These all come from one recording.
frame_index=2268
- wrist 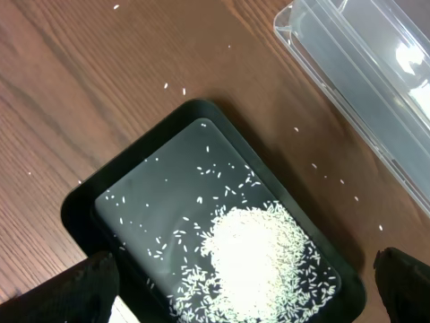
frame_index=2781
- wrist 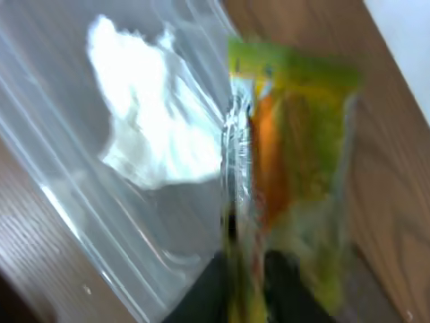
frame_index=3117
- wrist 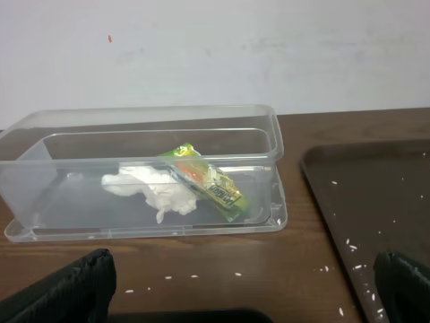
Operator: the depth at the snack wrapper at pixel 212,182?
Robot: 298 mm
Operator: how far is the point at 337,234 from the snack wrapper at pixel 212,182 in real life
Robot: 150 mm
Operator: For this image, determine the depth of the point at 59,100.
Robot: 608 mm
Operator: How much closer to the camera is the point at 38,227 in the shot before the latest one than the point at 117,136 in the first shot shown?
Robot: 89 mm
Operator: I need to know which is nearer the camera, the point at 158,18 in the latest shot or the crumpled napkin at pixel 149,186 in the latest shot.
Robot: The crumpled napkin at pixel 149,186 in the latest shot
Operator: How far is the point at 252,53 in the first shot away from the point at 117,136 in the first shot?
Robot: 184 mm
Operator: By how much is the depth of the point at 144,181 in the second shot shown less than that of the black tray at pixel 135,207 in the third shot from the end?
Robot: 70 mm
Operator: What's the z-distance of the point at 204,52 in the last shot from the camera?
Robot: 553 mm
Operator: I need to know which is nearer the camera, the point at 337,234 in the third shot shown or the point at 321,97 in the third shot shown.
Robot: The point at 337,234 in the third shot shown
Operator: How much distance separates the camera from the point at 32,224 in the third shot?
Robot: 359 mm
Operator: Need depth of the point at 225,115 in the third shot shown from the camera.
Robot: 382 mm
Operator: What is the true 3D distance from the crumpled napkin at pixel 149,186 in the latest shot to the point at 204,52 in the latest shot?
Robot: 341 mm
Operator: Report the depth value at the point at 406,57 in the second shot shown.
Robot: 302 mm
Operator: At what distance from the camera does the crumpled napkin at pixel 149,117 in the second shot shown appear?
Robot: 239 mm
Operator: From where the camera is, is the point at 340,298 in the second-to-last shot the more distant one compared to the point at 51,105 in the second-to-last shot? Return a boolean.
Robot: True
